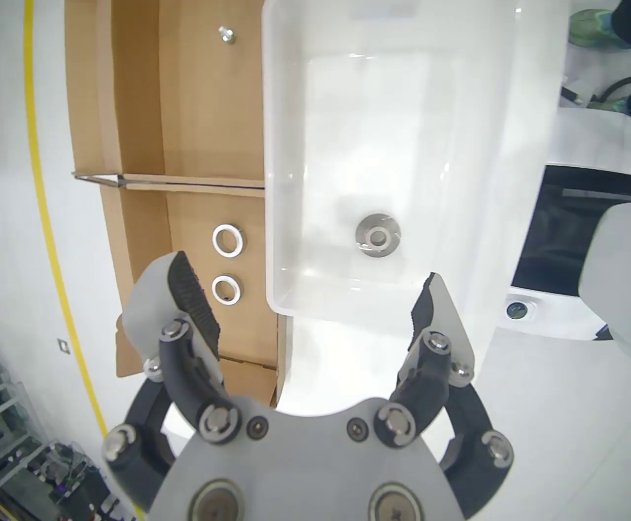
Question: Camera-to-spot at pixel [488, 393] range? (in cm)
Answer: Around 106cm

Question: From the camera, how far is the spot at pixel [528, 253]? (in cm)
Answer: Around 58cm

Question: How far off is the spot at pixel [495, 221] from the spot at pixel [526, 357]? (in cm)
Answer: Around 112cm

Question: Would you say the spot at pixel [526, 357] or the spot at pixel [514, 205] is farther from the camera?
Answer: The spot at pixel [526, 357]

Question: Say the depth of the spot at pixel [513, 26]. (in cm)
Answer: Around 21cm

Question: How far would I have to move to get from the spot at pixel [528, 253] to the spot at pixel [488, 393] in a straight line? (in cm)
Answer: Around 85cm

